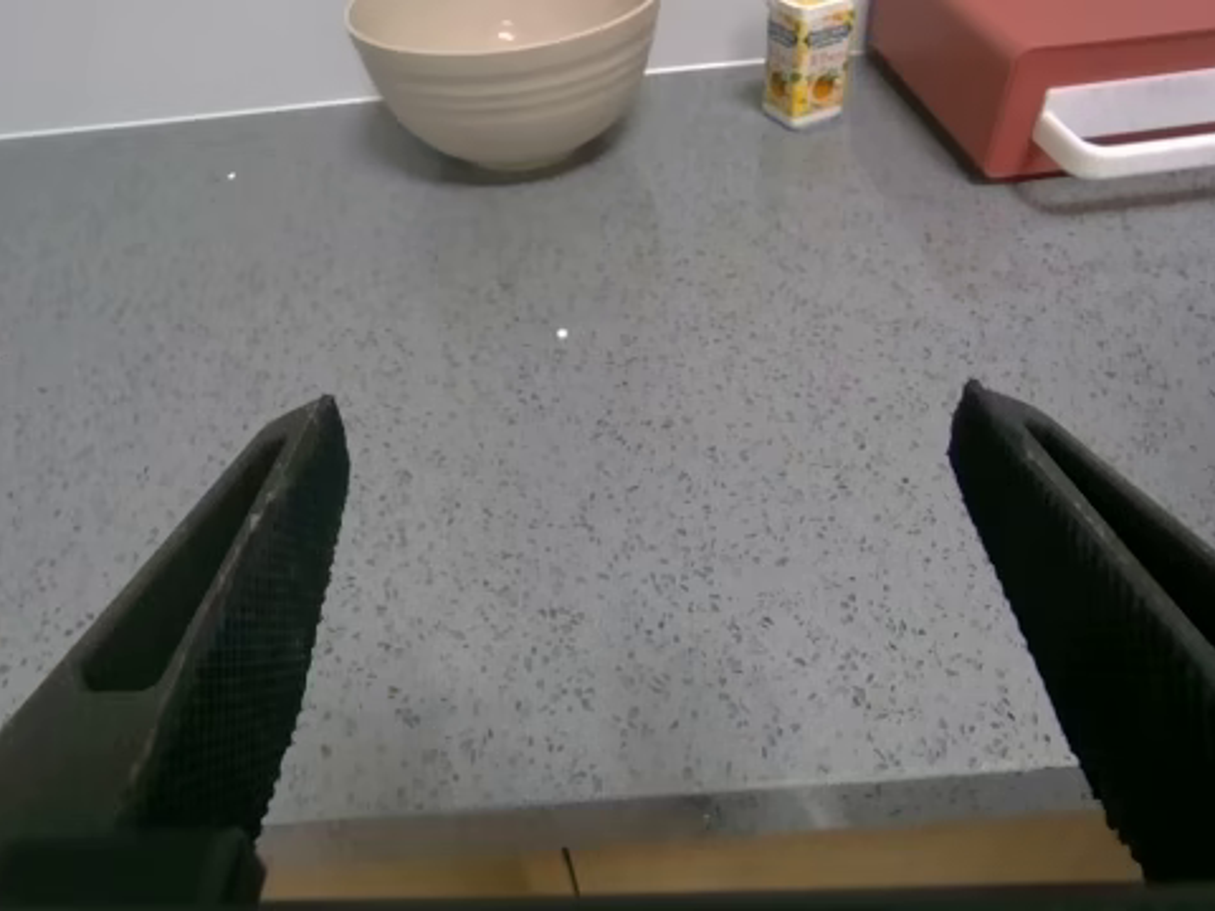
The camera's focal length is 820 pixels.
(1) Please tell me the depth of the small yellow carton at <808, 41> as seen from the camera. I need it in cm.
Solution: 50.6cm
